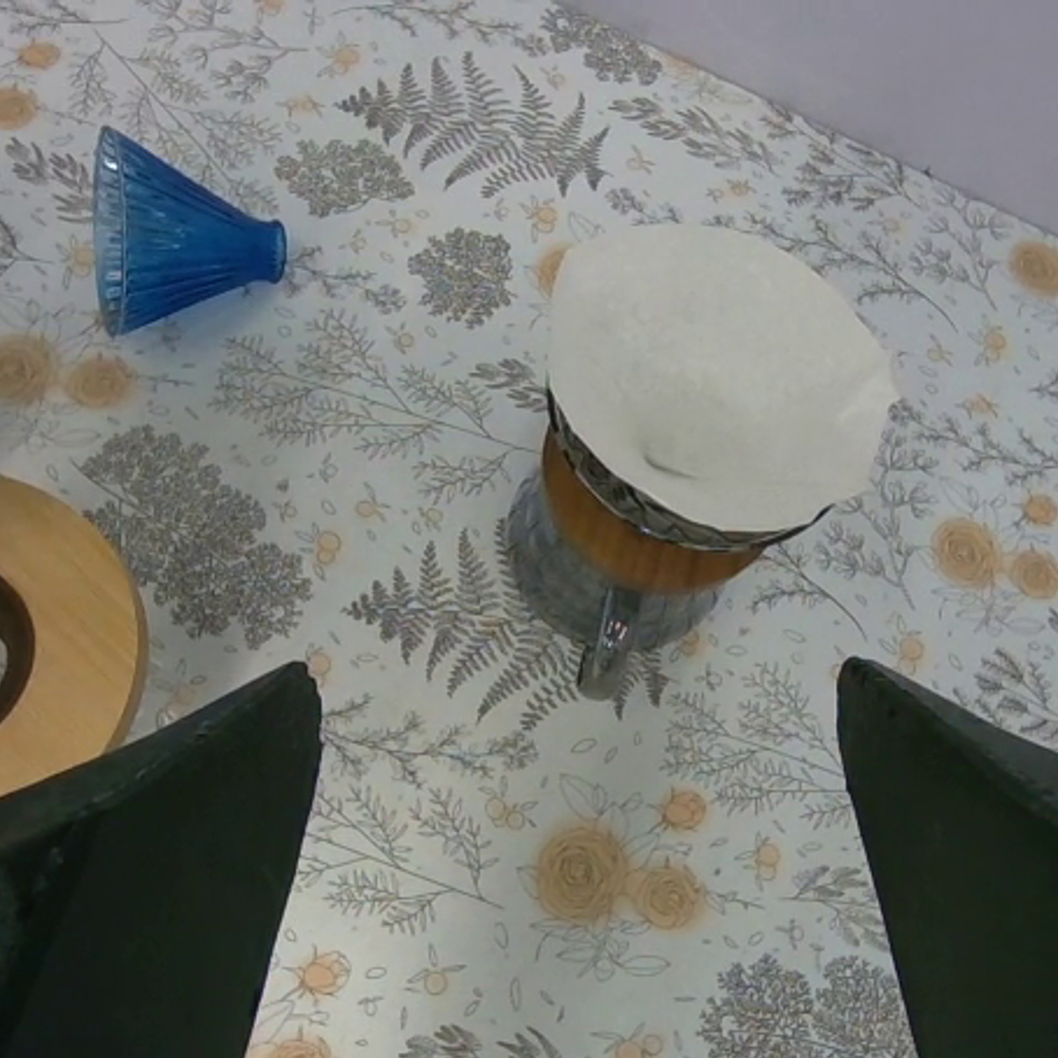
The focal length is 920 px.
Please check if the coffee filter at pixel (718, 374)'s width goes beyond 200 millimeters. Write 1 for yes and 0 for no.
0
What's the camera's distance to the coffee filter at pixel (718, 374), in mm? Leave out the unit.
301
